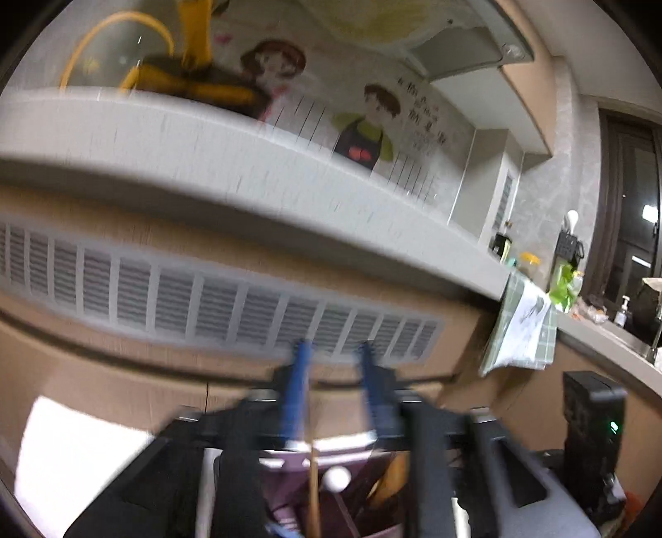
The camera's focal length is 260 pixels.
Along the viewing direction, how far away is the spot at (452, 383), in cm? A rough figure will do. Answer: Maybe 43 centimeters.
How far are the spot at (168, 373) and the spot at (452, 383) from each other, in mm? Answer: Approximately 466 millimeters.
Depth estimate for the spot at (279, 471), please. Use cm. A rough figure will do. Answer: Approximately 15 centimeters.
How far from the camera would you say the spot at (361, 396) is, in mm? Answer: Its depth is about 316 millimeters.
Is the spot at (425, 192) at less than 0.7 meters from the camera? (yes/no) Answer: no
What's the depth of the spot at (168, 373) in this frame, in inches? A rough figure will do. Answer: Around 8 inches.
